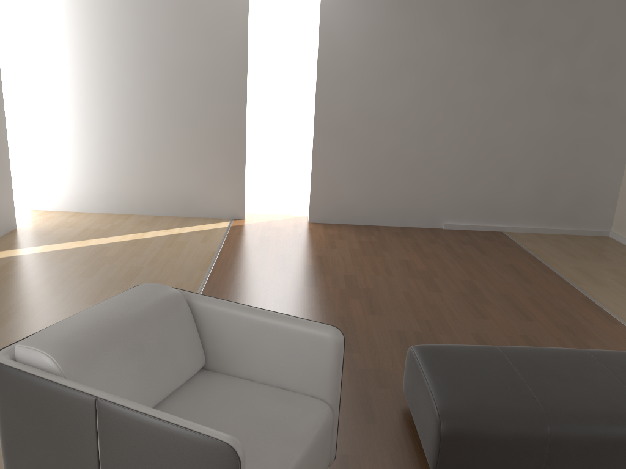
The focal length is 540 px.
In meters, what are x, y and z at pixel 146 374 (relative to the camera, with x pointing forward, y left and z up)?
(1.89, 0.58, -0.49)

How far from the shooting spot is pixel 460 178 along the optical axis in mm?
5869

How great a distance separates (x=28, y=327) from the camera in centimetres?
326

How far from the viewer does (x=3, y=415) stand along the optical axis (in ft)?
5.50

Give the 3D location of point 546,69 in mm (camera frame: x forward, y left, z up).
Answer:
(5573, -2404, 1694)

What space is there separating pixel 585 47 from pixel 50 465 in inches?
232

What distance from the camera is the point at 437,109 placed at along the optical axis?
5.65 m

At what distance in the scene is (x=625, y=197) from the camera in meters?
5.86

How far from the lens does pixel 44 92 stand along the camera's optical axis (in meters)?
5.50

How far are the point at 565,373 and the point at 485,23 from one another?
4.14 meters

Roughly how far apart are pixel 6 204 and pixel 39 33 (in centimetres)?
175

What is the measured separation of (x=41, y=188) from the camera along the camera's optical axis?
18.9ft

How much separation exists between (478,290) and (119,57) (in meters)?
4.09

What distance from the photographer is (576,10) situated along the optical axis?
542 centimetres

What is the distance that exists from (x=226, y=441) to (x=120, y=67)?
4.96 meters

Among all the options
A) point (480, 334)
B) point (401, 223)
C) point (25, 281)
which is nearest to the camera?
point (480, 334)

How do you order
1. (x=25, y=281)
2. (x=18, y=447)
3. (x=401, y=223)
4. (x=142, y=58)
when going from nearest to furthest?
(x=18, y=447) → (x=25, y=281) → (x=142, y=58) → (x=401, y=223)

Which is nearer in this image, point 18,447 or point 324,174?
point 18,447

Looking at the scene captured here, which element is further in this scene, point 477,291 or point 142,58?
point 142,58

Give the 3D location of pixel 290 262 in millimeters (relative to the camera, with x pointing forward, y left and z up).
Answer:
(4654, 197, -239)

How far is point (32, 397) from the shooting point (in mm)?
1598

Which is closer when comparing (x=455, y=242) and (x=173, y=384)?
(x=173, y=384)

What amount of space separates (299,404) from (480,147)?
4486 mm
